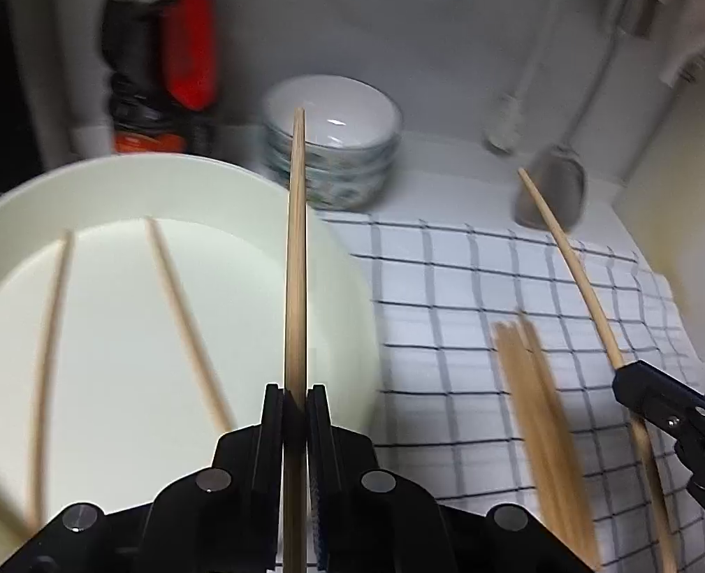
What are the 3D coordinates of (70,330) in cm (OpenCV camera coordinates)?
(-18.3, 2.9, 23.7)

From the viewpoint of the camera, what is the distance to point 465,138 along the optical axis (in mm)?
466

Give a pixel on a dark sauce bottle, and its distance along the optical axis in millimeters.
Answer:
(162, 54), 257 millimeters

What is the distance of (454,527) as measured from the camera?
0.229 feet

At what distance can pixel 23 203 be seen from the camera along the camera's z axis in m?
0.24

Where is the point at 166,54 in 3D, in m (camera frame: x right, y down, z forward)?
(-0.130, -0.171, 0.259)

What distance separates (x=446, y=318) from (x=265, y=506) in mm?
294

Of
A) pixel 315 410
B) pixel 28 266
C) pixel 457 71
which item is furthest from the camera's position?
pixel 457 71

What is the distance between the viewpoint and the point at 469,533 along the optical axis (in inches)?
2.71

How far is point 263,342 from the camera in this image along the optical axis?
0.885 feet

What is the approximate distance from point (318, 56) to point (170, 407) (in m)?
0.33

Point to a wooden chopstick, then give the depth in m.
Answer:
(296, 256), 0.148 m

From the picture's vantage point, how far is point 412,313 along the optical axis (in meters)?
0.34

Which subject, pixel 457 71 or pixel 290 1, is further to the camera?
pixel 457 71

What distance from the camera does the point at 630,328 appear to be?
15.74 inches

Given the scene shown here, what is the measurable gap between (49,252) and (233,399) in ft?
0.61

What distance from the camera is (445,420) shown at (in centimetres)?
29.1

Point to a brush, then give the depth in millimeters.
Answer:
(511, 117), 427 millimeters

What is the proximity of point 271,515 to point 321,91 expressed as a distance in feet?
1.20

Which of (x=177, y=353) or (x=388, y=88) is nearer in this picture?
(x=177, y=353)
